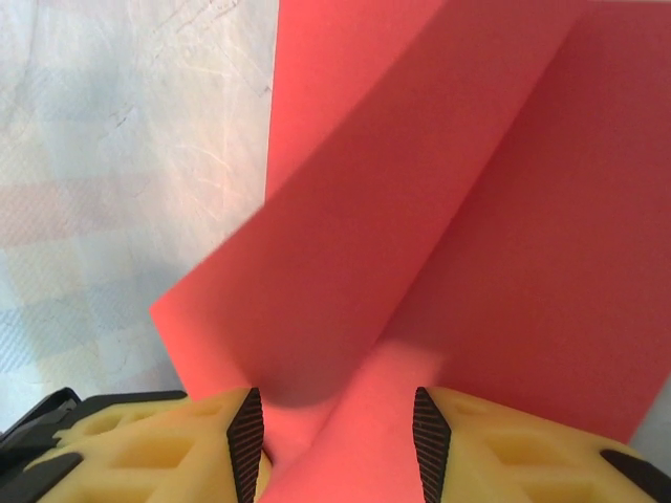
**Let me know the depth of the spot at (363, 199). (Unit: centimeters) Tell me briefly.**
Its depth is about 8.9 cm.

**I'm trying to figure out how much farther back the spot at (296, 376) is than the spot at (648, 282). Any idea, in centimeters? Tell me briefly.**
The spot at (296, 376) is 4.1 cm farther back.

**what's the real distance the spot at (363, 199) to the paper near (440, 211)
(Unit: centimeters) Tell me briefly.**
Just about 1.7 cm.

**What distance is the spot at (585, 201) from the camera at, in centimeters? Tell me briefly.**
6.8 cm or so.

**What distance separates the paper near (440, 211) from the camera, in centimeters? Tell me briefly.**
Its depth is about 8.1 cm.

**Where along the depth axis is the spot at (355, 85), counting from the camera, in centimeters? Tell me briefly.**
Somewhere near 8.6 cm.

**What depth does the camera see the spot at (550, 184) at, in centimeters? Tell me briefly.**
It's roughly 7.0 cm from the lens.

